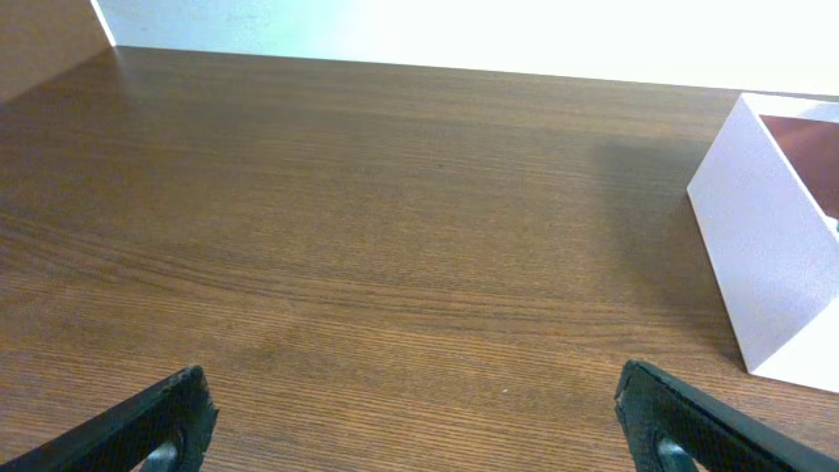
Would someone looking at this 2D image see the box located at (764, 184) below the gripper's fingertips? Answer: No.
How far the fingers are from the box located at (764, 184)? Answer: It measures 293 millimeters.
